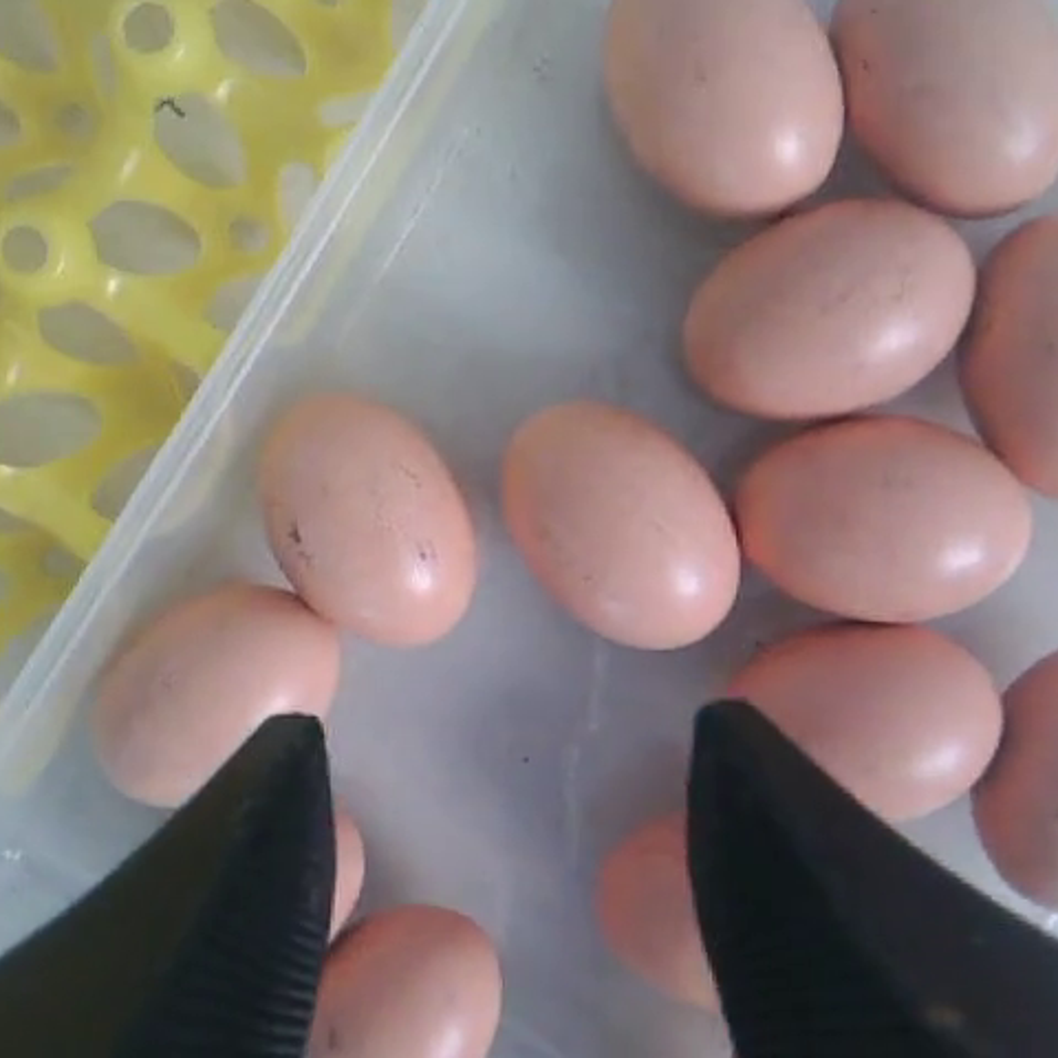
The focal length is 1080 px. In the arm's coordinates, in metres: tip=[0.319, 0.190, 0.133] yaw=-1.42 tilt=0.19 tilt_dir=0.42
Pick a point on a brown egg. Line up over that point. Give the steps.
Brown egg: pixel (838, 307)
Spot straight below the gripper: (521, 554)
Error right in the picture ≈ 0.062 m
Error up in the picture ≈ 0.053 m
Picture right, in the arm's axes = (cos(yaw), sin(yaw)) = (cos(-1.42), sin(-1.42)) = (0.150, -0.989)
Picture up, in the arm's axes = (-sin(yaw), cos(yaw)) = (0.989, 0.150)
Move = error right × picture right + error up × picture up = 0.062 × (0.150, -0.989) + 0.053 × (0.989, 0.150) = (0.062, -0.053) m
Goal = tip + move = (0.319, 0.190) + (0.062, -0.053) = (0.381, 0.137) m
Distance to move = √(0.062² + (-0.053)²) = 0.082 m
Lined up before moving (within 0.02 m)? 0.082 ≥ 0.02, so no
